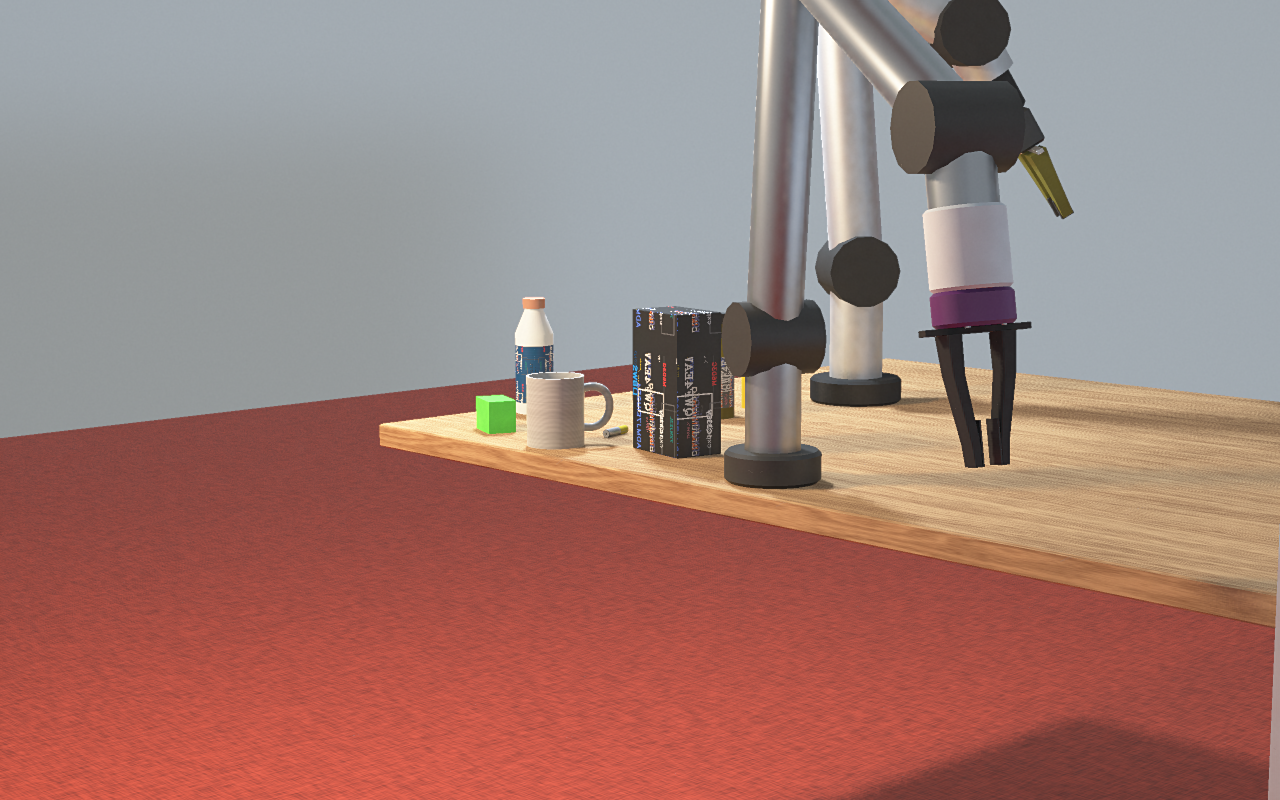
What distance separates the bottle at (532, 347) from the camera? Tell me briefly.
About 8.5 feet from the camera.

Distance, the mug at (560, 409) to the bottle at (532, 347)? Tell me briefly.
0.9 feet

is the camera less than 15 feet away from the mug at (560, 409)
Yes.

Find which of the box at (676, 381) and the spot at pixel (33, 661) lies farther from the camera. Tell me briefly.
That would be the spot at pixel (33, 661).

Find the distance between the spot at pixel (673, 367) and the camera. Tell me briefly.
7.4 feet, roughly.

I want to know how far the block at (496, 414) is from the camera. Tell me briefly.
8.0 feet or so.

The spot at pixel (1173, 701) from the box at (676, 381), distance? Tell me briefly.
5.8 feet or so.

